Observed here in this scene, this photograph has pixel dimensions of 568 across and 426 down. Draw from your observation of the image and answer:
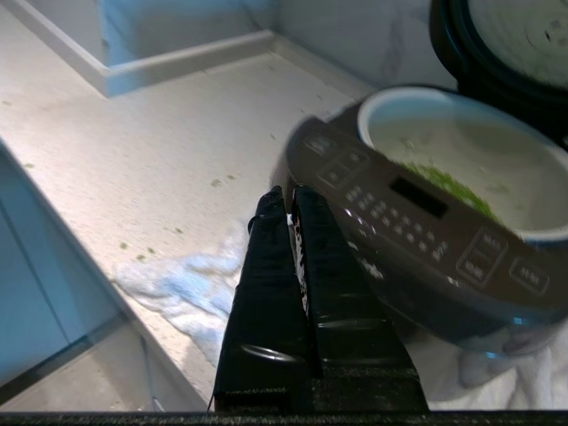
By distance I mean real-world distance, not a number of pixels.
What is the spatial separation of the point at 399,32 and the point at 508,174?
13.58 inches

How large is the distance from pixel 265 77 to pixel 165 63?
0.658 feet

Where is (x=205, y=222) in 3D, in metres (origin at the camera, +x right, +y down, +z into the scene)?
(-0.101, 0.013, 0.481)

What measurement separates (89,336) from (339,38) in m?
1.02

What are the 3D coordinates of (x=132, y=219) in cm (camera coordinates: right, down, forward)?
(-18.8, 0.9, 46.3)

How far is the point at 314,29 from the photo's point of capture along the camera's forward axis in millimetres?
784

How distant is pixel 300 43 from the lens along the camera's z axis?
2.687 feet

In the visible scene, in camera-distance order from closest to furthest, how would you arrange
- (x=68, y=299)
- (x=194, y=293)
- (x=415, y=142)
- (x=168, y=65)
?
(x=194, y=293), (x=415, y=142), (x=168, y=65), (x=68, y=299)

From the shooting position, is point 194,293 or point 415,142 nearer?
point 194,293

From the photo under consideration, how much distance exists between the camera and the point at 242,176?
21.72 inches

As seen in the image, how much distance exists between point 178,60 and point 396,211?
1.868 ft

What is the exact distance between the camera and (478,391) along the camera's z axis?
0.38 metres

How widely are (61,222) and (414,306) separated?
0.41 meters

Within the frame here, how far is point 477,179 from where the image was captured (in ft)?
1.61

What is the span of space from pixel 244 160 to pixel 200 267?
233mm

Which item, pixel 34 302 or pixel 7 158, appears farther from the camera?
pixel 34 302

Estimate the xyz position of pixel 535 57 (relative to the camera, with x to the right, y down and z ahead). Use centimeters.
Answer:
(26.5, -16.4, 41.4)

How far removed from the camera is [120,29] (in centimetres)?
58.0

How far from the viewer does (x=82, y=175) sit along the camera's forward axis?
49.4 centimetres

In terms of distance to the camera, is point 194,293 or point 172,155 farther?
point 172,155

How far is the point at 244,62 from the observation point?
31.17 inches

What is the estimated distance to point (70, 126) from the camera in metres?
0.55

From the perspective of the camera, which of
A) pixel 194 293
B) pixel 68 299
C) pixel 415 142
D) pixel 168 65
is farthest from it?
pixel 68 299
